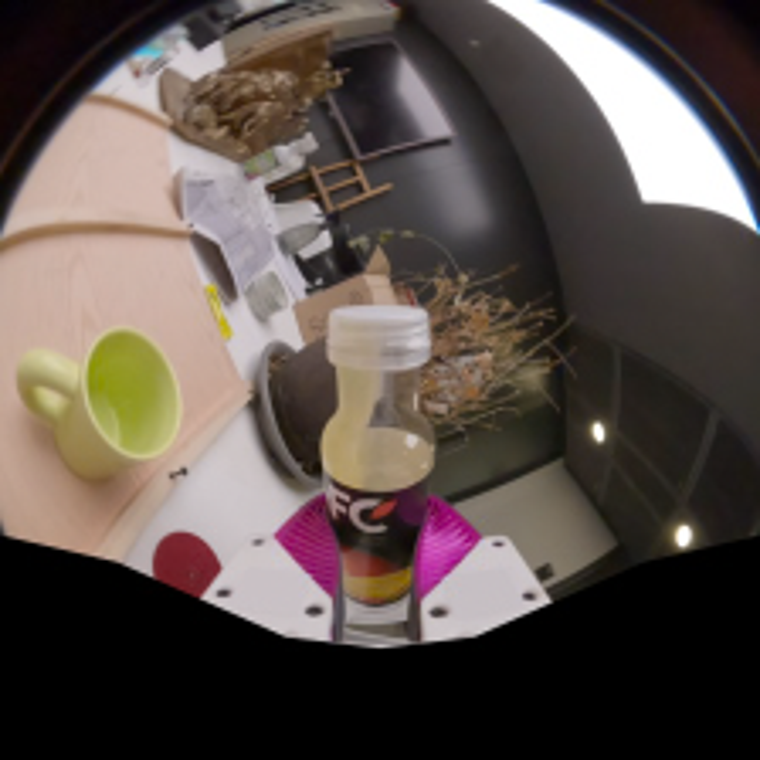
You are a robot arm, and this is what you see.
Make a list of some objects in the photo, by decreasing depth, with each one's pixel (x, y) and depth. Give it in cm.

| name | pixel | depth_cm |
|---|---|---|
| small wooden easel | [310, 174] | 195.8 |
| cardboard box | [374, 286] | 77.1 |
| white paper sheet | [229, 212] | 49.7 |
| dark plant pot | [273, 354] | 49.1 |
| dark plant pot | [303, 385] | 43.1 |
| dark red disc | [188, 564] | 17.8 |

